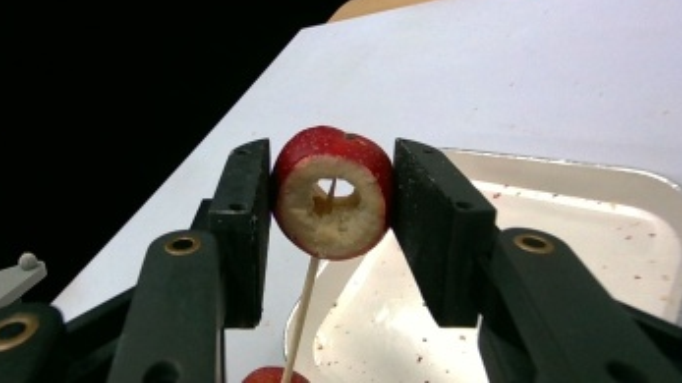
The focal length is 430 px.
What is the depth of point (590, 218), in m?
0.191
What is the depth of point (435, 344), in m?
0.192
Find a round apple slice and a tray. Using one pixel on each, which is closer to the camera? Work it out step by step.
Round apple slice: pixel (333, 220), depth ≈ 8.2 cm
Tray: pixel (627, 218), depth ≈ 18.2 cm
Comparison: 8.2 < 18.2
Closer to the camera: round apple slice
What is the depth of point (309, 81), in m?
0.481
